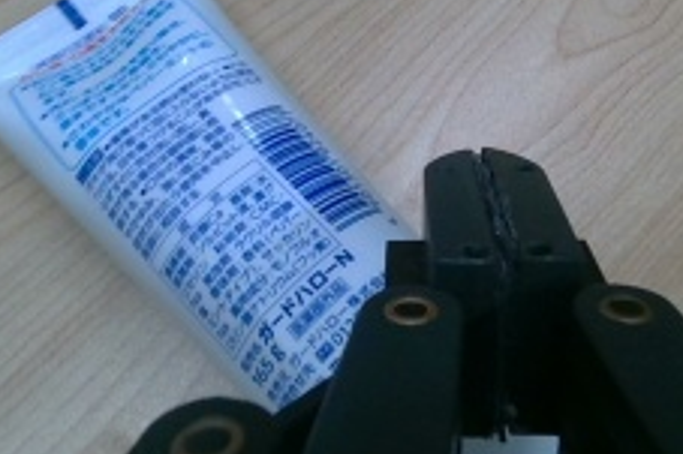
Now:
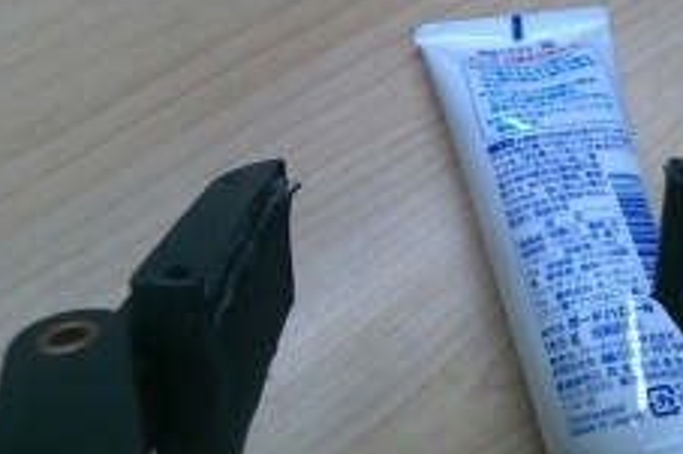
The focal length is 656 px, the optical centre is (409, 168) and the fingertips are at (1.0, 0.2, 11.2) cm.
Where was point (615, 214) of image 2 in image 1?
[259, 168]
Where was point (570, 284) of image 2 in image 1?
[240, 287]
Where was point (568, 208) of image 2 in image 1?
[198, 194]
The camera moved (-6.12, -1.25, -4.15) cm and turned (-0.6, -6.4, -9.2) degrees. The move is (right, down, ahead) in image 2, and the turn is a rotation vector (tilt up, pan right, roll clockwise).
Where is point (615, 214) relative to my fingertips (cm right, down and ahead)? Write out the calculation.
In image 1: (259, 168)
Lens distortion: small
Corrected for the turn = (259, 168) rotated by (0.6, 6.4, 9.2) degrees = (337, 143)
Disparity in x = 337 - 615 = -278 px
Pixels from centre = 337 - 409 = -72 px
Depth = (focal length * move right - pixels from centre * move ahead) / disparity = (656 * (-6.12) - (-72) * (-4.15)) / (-278) = (-4014.72 - 298.8) / (-278) = -4313.52 / (-278) = 15.5 cm
Right of the camera = (x - centre x) * depth / focal length = (615 - 409) * 15.5 / 656 = 4.9 cm
Down from the camera = (y - centre y) * depth / focal length = (214 - 168) * 15.5 / 656 = 1.1 cm
From the fingertips = (right, down, depth) - fingertips = (4.9, 1.1, 15.5) - (1.0, 0.2, 11.2) = (3.9, 0.9, 4.3) cm
Is that point where the fingertips would close? no
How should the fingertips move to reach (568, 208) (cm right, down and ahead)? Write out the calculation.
In image 1: (198, 194)
Lens distortion: small
Corrected for the turn = (198, 194) rotated by (0.6, 6.4, 9.2) degrees = (275, 159)
Disparity in x = 275 - 568 = -293 px
Pixels from centre = 275 - 409 = -134 px
Depth = (focal length * move right - pixels from centre * move ahead) / disparity = (656 * (-6.12) - (-134) * (-4.15)) / (-293) = (-4014.72 - 556.1) / (-293) = -4570.82 / (-293) = 15.6 cm
Right of the camera = (x - centre x) * depth / focal length = (568 - 409) * 15.6 / 656 = 3.8 cm
Down from the camera = (y - centre y) * depth / focal length = (208 - 168) * 15.6 / 656 = 1.0 cm
From the fingertips = (right, down, depth) - fingertips = (3.8, 1.0, 15.6) - (1.0, 0.2, 11.2) = (2.8, 0.8, 4.4) cm
Is that point where the fingertips would close? no
